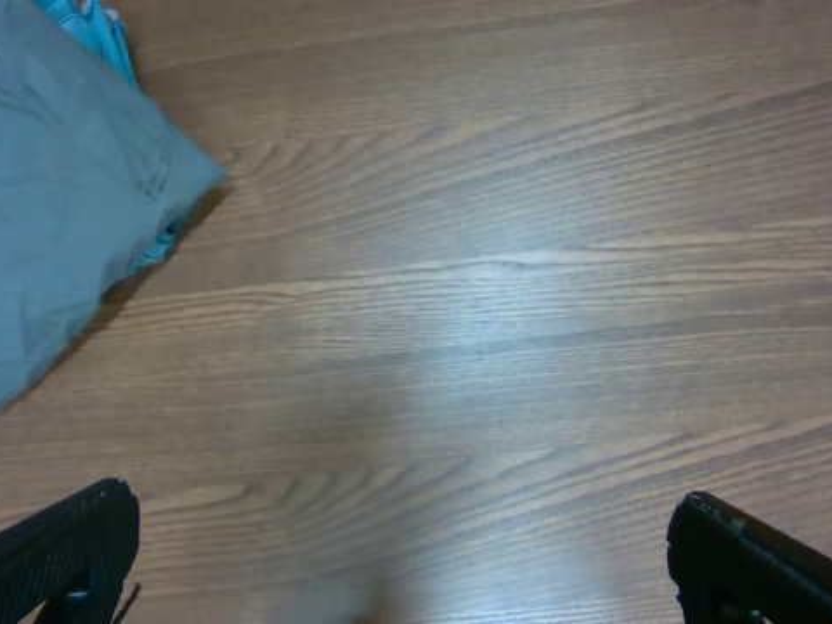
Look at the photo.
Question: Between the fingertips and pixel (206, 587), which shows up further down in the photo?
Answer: pixel (206, 587)

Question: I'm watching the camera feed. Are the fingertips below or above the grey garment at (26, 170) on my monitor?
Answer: below

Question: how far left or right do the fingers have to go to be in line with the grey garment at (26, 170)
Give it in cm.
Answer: left 27.2

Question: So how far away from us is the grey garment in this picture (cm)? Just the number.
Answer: 39.8

